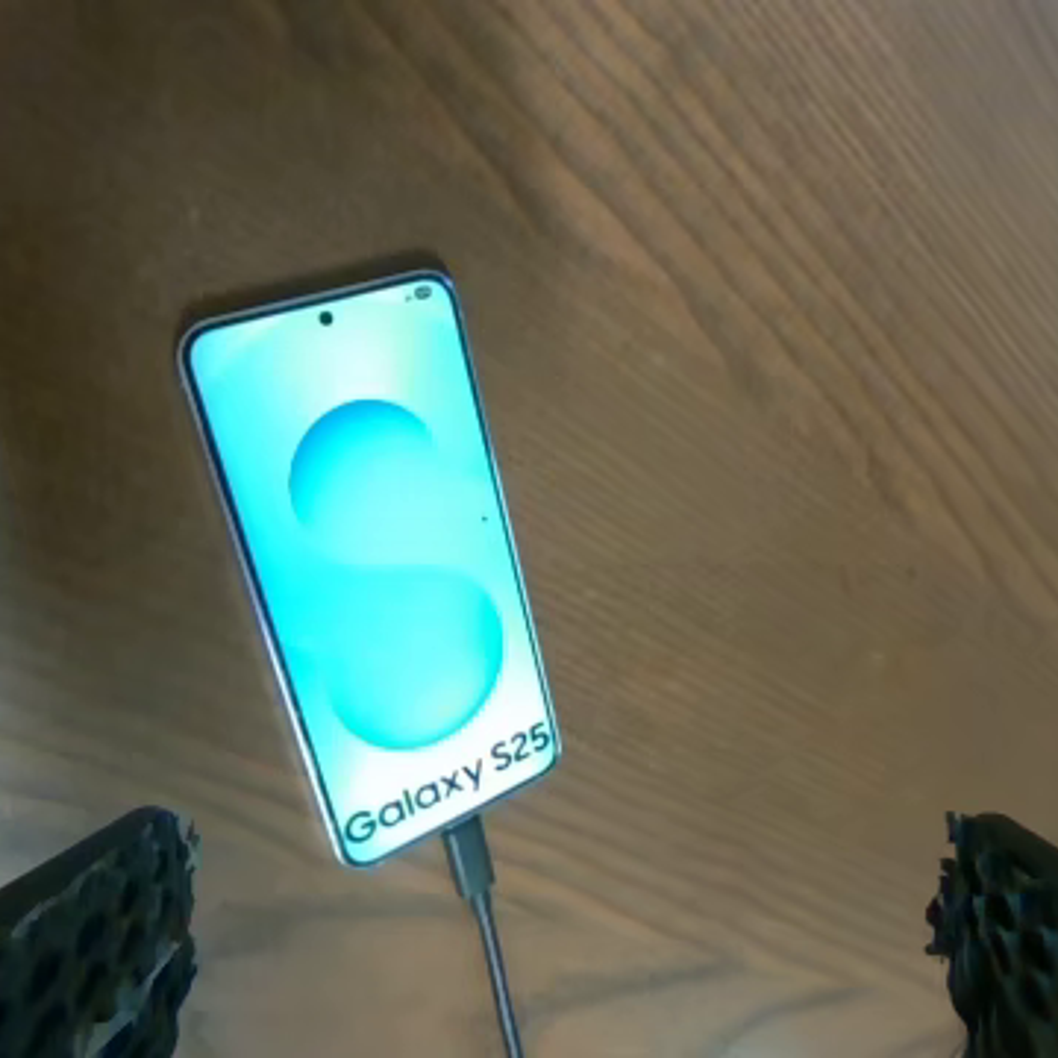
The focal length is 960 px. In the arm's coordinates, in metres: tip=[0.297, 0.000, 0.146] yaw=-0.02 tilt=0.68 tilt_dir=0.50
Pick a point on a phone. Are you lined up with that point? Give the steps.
Phone: pixel (330, 383)
Where the gripper would land if lowered vertically: (173, 597)
Error right in the picture ≈ 0.035 m
Error up in the picture ≈ 0.050 m
Picture right, in the arm's axes = (cos(yaw), sin(yaw)) = (cos(-0.02), sin(-0.02)) = (1.000, -0.020)
Picture up, in the arm's axes = (-sin(yaw), cos(yaw)) = (0.020, 1.000)
Move = error right · picture right + error up · picture up = 0.035 · (1.000, -0.020) + 0.050 · (0.020, 1.000) = (0.036, 0.049) m
New position = tip + move = (0.297, 0.000) + (0.036, 0.049) = (0.333, 0.049) m
Distance to move = √(0.036² + 0.049²) = 0.061 m
Lined up (within 0.02 m)? 0.061 ≥ 0.02, so no
